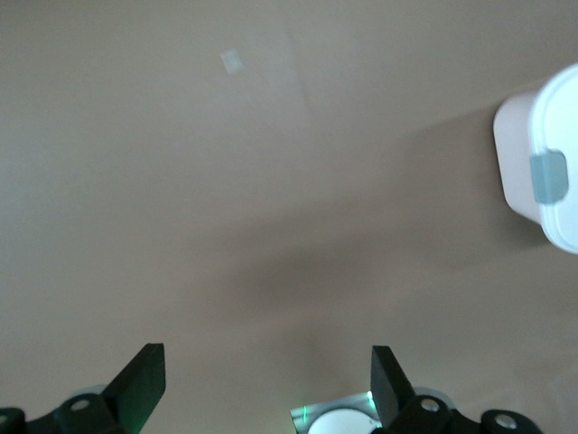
| box (x, y) | [518, 167] |
| the surface at [477, 14] range from camera | 508 mm |
| true distance the surface at [328, 93] to the surface at [143, 381] | 492 mm |
